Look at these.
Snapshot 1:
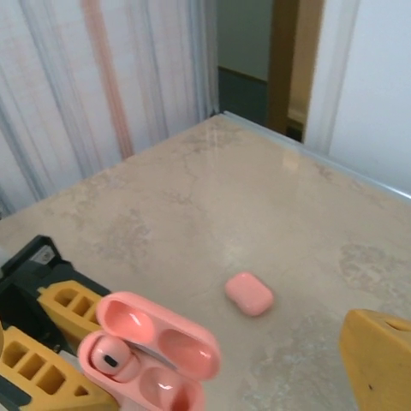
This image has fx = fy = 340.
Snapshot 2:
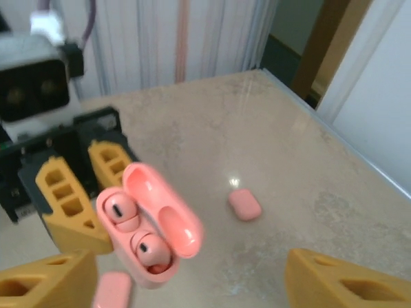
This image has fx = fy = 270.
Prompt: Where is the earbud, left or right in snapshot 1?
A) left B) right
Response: A) left

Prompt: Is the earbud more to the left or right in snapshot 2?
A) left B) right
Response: A) left

